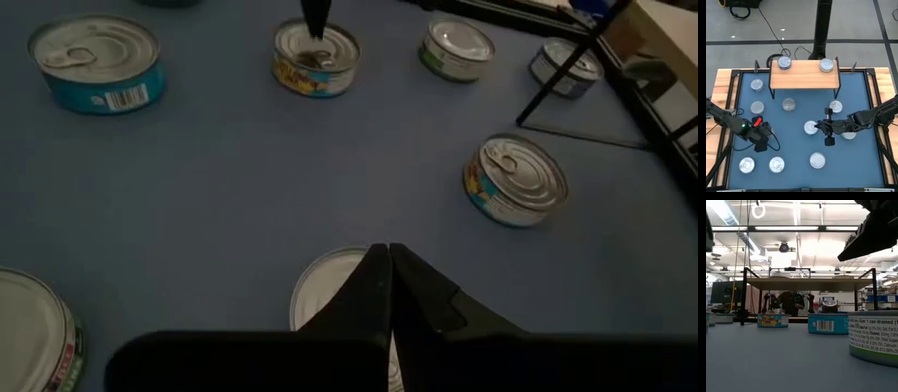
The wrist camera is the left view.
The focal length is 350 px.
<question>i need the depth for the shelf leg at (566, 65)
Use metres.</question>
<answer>About 0.337 metres.</answer>
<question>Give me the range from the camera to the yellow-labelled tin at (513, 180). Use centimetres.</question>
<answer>About 29.8 centimetres.</answer>
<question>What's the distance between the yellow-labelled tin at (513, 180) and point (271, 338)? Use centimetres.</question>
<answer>About 30.2 centimetres.</answer>
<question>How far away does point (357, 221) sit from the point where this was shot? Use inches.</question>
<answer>About 10.8 inches.</answer>
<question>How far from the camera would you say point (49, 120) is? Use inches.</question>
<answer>About 10.2 inches.</answer>
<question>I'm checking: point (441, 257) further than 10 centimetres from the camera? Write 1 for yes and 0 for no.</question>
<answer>1</answer>
